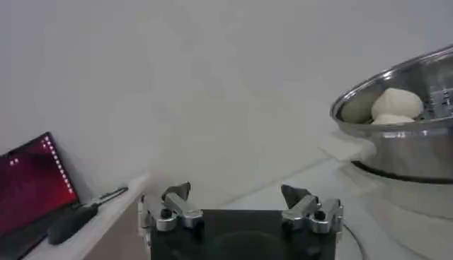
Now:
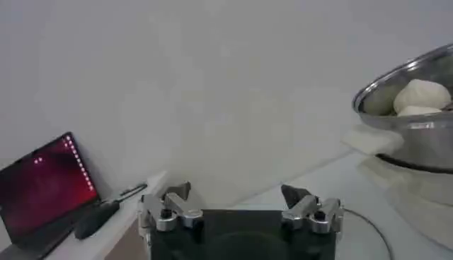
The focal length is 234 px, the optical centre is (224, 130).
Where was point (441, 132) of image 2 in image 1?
[411, 142]
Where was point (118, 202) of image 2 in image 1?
[97, 206]
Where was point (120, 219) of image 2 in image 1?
[98, 223]
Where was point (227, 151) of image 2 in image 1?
[211, 155]
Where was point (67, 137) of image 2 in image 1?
[46, 137]
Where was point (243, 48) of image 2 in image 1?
[228, 52]
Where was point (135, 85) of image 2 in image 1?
[118, 85]
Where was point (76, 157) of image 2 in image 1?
[55, 158]
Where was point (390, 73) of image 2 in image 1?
[367, 81]
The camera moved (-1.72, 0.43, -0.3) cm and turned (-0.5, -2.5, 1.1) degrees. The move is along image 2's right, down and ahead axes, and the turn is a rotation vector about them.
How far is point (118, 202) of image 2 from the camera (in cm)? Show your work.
Same point in image 1: (97, 206)
Lens distortion: small
Without the rotation = (97, 206) rotated by (0.5, 2.5, -1.1) degrees = (112, 204)
Parallax in x = 112 - 118 = -6 px, too small to triangulate
Estimated depth ≈ 62.4 cm
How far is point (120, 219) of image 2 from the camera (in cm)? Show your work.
Same point in image 1: (98, 223)
Lens distortion: small
Without the rotation = (98, 223) rotated by (0.5, 2.5, -1.1) degrees = (113, 221)
Parallax in x = 113 - 120 = -7 px, too small to triangulate
Estimated depth ≈ 51.3 cm
